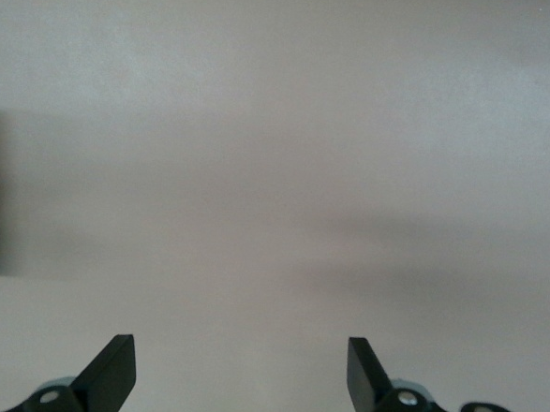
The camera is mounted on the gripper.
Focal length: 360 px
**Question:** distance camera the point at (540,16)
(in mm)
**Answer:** about 495 millimetres

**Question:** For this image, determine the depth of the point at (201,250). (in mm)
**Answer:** about 554 millimetres

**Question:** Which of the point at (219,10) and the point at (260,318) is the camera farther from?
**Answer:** the point at (260,318)

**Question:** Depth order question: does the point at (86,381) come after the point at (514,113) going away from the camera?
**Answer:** nope

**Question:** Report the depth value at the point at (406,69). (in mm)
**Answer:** about 505 millimetres

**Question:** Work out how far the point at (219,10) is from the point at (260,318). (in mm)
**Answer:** about 455 millimetres

